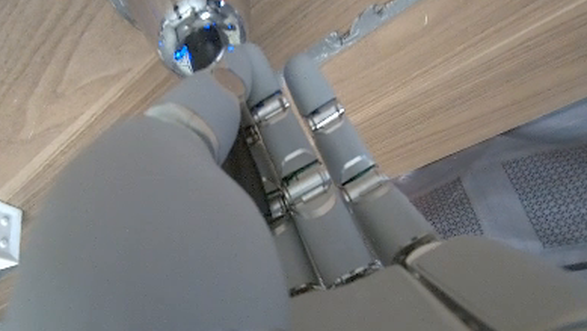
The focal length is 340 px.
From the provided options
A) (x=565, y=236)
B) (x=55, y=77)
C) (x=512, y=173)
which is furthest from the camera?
(x=512, y=173)

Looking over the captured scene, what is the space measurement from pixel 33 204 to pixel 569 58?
504 millimetres

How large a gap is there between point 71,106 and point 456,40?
276mm

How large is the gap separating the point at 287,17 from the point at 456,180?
292mm

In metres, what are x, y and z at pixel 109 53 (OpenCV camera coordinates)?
(-0.110, -0.060, 0.197)

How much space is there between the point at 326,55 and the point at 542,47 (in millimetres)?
185

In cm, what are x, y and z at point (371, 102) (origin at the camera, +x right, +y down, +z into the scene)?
(6.5, -4.8, 30.7)

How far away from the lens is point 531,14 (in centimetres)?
27.4

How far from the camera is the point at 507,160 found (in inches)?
15.75

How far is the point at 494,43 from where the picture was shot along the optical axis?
289mm

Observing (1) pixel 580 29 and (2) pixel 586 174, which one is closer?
(1) pixel 580 29

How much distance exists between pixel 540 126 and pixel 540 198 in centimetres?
9.8

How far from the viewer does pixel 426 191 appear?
16.83 inches

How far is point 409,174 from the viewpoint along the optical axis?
0.460m

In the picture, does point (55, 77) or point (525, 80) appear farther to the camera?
point (525, 80)

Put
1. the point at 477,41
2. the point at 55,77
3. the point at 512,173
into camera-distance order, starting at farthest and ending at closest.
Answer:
the point at 512,173
the point at 477,41
the point at 55,77

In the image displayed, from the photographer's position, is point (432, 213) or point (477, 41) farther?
point (432, 213)

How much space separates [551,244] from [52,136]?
1.439ft

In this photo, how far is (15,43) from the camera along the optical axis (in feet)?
0.575

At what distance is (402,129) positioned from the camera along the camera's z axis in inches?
14.19

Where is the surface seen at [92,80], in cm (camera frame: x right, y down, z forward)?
(-12.9, -4.9, 20.8)

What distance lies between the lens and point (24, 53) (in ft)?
0.594

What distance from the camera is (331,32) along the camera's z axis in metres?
0.234
